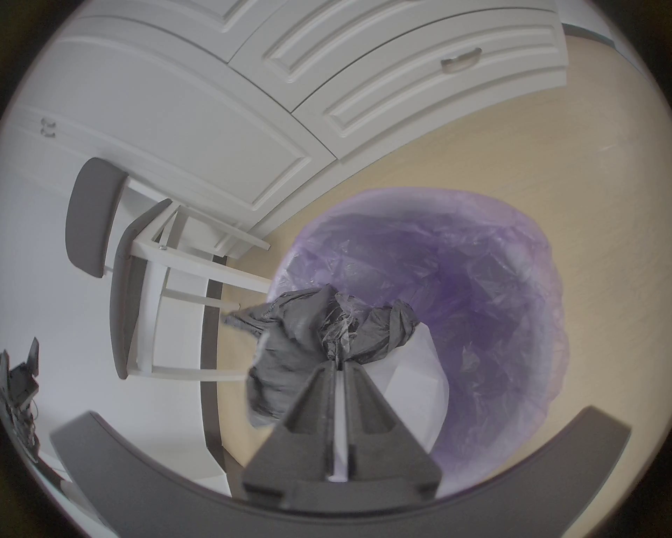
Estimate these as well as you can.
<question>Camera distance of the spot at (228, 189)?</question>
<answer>51.9 centimetres</answer>
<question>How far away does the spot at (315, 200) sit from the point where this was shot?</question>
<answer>62.8 centimetres</answer>
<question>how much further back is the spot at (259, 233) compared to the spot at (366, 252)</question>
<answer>59.7 centimetres</answer>
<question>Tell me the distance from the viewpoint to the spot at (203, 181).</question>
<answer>46.7 centimetres</answer>
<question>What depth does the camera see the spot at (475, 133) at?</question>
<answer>30.2 centimetres</answer>
